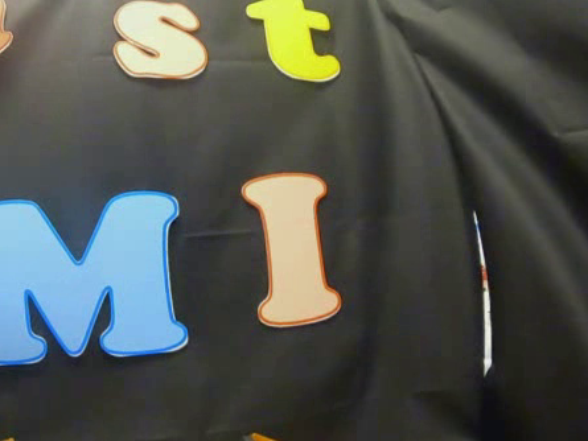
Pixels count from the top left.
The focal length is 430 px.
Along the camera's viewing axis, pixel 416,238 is 77 centimetres out.
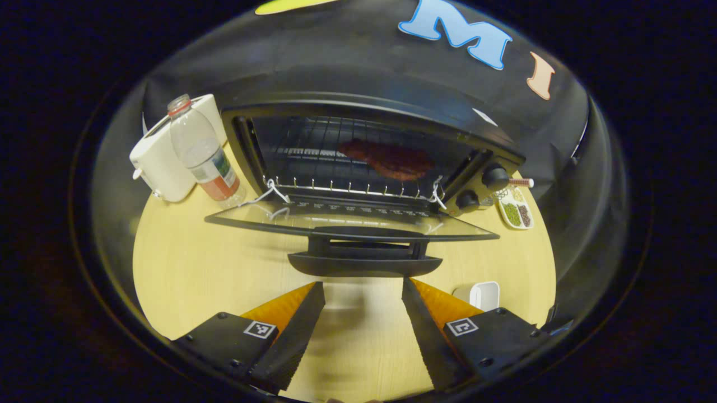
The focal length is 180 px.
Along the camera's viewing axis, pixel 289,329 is 7 centimetres out.
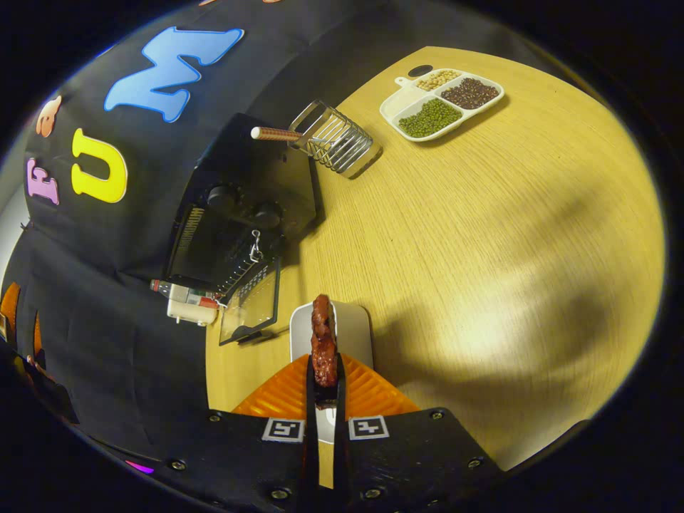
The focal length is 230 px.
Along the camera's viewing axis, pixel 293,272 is 33 centimetres out.
